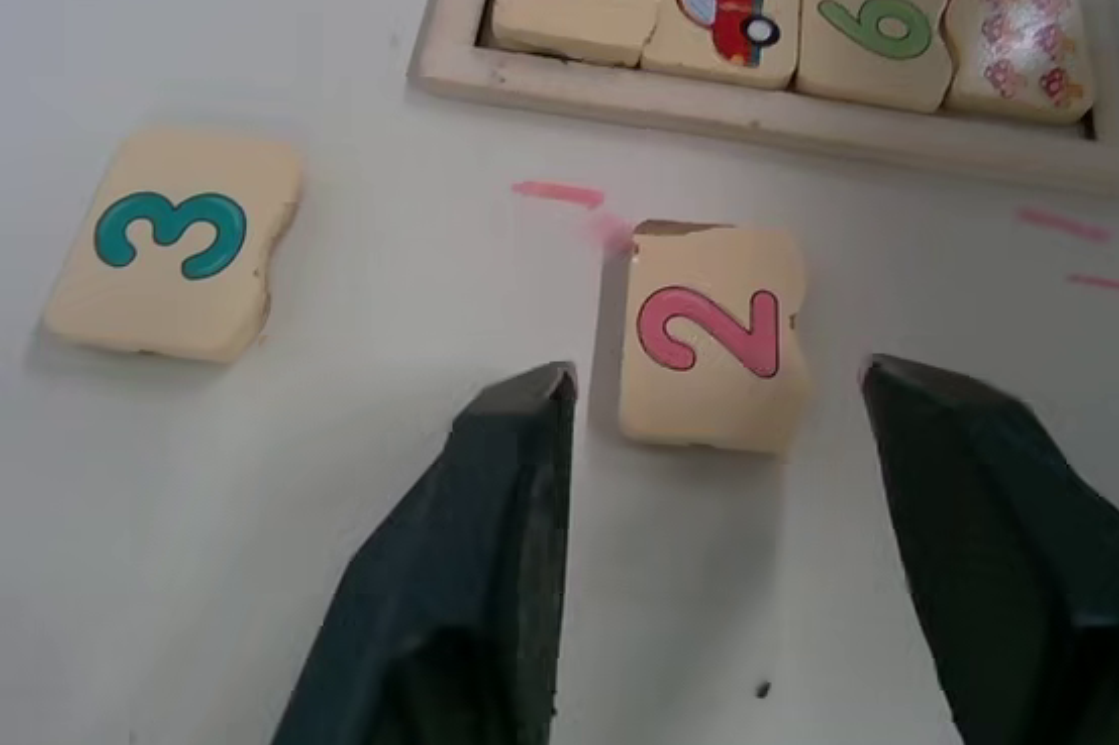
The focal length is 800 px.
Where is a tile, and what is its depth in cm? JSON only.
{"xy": [168, 261], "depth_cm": 11.4}
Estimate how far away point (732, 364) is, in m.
0.118
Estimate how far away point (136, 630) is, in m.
0.097
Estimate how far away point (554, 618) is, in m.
0.078
